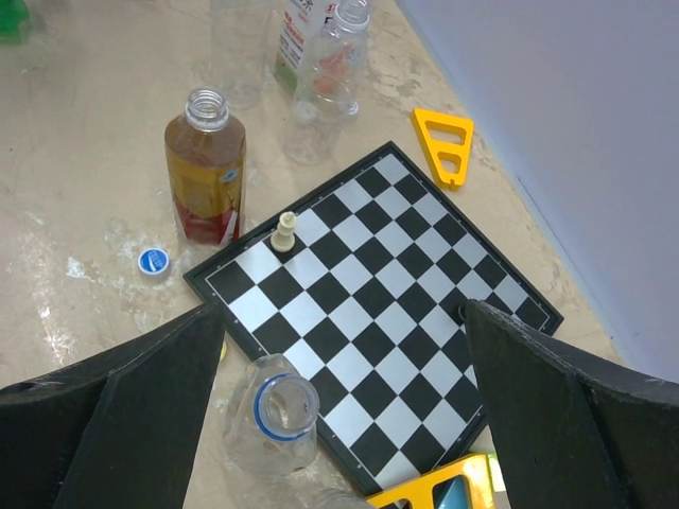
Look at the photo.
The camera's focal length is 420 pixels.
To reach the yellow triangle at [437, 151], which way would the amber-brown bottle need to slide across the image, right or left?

Right

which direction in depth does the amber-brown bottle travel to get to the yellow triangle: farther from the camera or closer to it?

Farther

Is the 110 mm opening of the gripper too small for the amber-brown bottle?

No

